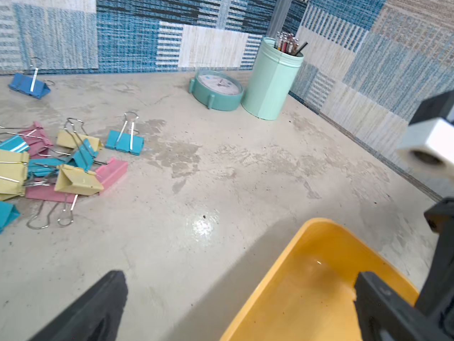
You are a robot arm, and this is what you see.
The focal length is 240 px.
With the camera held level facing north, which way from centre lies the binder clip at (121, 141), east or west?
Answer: west
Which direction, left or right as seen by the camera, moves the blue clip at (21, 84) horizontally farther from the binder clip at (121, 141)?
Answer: left
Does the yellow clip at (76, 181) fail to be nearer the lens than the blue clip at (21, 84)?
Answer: no
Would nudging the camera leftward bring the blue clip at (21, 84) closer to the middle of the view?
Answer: yes
